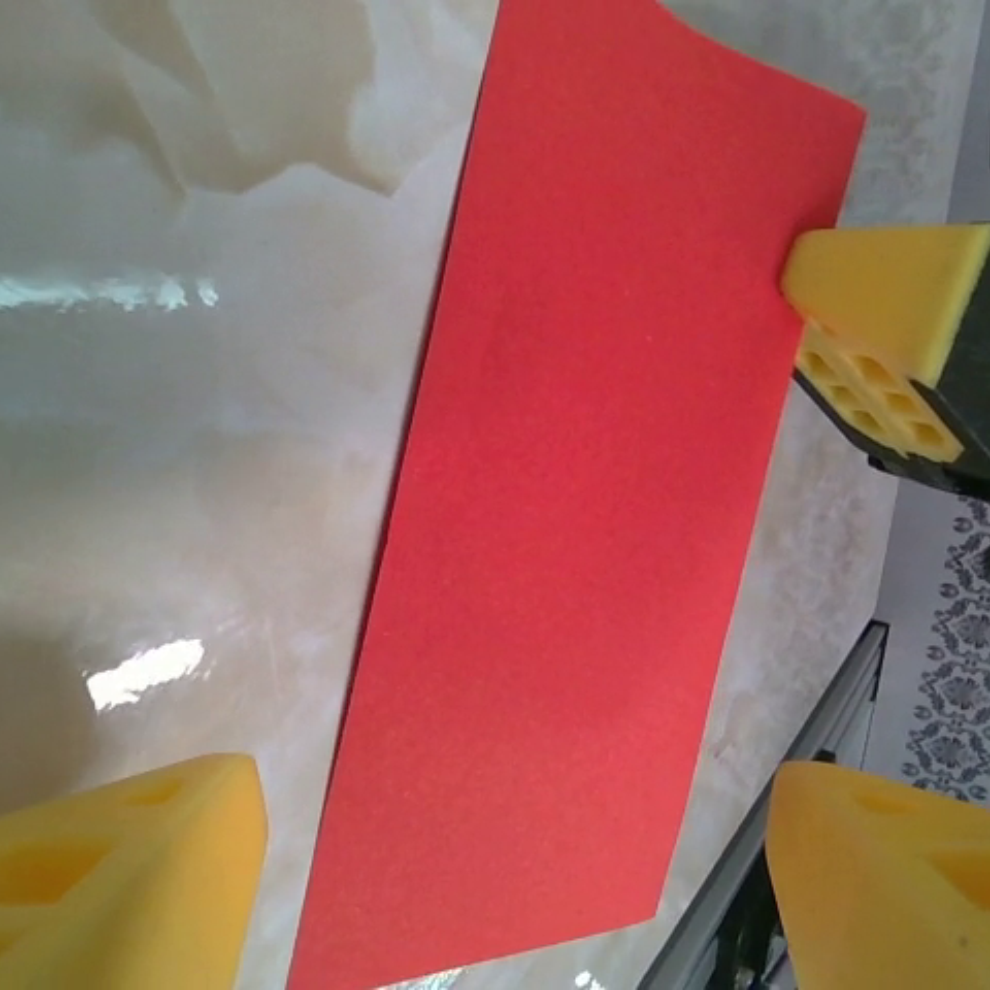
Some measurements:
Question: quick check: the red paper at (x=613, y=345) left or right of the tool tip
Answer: Right.

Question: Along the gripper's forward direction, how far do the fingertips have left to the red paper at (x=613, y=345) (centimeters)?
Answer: 8.6 cm.

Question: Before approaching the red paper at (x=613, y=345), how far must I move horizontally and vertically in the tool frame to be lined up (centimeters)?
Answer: 1.8 cm to the right and 3.0 cm up.

